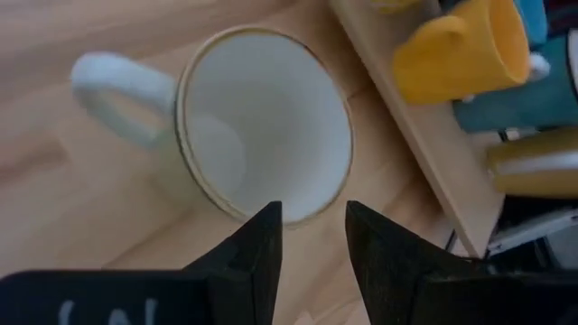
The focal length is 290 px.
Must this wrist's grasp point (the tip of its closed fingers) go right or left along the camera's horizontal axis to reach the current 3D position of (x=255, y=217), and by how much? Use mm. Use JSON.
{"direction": "left", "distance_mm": 21}

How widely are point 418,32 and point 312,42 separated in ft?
0.360

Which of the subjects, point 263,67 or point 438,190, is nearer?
point 263,67

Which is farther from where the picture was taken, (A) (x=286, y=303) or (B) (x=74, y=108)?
(A) (x=286, y=303)

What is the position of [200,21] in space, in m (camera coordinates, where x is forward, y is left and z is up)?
(0.246, 0.077, 0.122)

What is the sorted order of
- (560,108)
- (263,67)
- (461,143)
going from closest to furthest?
(263,67)
(560,108)
(461,143)

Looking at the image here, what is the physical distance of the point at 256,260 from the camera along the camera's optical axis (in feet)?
0.205

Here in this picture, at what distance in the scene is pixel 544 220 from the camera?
47.3cm

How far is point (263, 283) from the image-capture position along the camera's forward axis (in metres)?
0.069

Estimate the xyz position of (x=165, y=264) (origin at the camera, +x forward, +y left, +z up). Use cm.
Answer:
(20.8, 9.0, -7.1)

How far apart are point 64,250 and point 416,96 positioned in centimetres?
33.1

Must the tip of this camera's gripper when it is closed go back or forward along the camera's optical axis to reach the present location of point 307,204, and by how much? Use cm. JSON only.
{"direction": "forward", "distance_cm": 3.9}

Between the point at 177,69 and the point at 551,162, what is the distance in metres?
0.443

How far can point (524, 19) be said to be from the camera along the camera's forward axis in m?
0.318

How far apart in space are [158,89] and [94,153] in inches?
4.26

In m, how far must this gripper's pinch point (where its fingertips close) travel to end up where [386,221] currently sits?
0.029

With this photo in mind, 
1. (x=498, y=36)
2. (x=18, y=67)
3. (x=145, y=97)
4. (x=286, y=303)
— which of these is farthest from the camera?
(x=498, y=36)

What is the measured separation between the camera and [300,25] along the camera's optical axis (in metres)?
0.310

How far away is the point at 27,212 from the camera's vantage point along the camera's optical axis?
170mm

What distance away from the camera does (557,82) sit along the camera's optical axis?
11.88 inches

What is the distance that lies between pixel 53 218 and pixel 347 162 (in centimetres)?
17.9

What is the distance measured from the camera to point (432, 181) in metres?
0.348

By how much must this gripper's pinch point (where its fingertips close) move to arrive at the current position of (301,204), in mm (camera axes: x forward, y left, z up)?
(39, 5, -1)

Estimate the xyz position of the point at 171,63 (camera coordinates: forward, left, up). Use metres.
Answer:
(0.228, 0.094, 0.080)

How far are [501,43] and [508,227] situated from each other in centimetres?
36.3

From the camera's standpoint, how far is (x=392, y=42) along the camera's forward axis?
32.5 cm

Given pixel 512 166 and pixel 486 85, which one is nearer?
pixel 486 85
